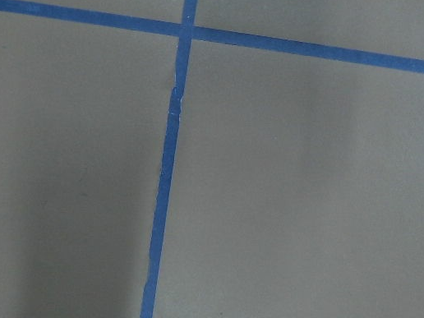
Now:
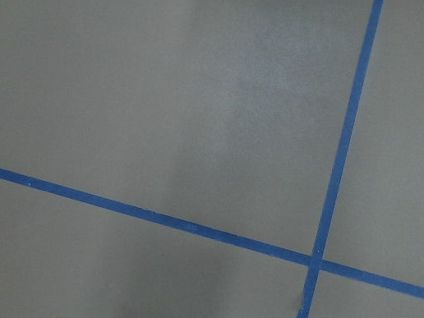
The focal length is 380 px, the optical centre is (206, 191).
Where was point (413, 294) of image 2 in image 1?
[301, 53]
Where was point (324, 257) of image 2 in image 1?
[195, 23]
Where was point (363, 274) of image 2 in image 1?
[242, 37]
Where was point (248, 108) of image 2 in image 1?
out of view
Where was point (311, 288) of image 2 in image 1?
[184, 62]
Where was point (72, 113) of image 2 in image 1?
out of view
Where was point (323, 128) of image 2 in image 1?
out of view
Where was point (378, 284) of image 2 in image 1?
[260, 47]
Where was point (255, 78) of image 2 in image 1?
out of view
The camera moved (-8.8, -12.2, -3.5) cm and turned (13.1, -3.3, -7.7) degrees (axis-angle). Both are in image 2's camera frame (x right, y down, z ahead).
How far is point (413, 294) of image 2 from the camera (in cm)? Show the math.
In image 1: (301, 53)
Lens distortion: small
With the camera's turn undone = (301, 53) rotated by (-13.1, 3.3, 7.7) degrees = (331, 158)
Parallax in y = 158 − 294 = -136 px
Pixels from centre = 158 − 191 = -33 px
Depth = (focal length × move down − pixels from centre × move ahead) ÷ parallax = (380 × (-12.2) − (-33) × (-3.5)) ÷ (-136) = (-4636 − 115.5) ÷ (-136) = -4751.5 ÷ (-136) = 34.9 cm
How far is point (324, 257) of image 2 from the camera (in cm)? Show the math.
In image 1: (195, 23)
Lens distortion: small
With the camera's turn undone = (195, 23) rotated by (-13.1, 3.3, 7.7) degrees = (232, 120)
Parallax in y = 120 − 257 = -137 px
Pixels from centre = 120 − 191 = -71 px
Depth = (focal length × move down − pixels from centre × move ahead) ÷ parallax = (380 × (-12.2) − (-71) × (-3.5)) ÷ (-137) = (-4636 − 248.5) ÷ (-137) = -4884.5 ÷ (-137) = 35.7 cm
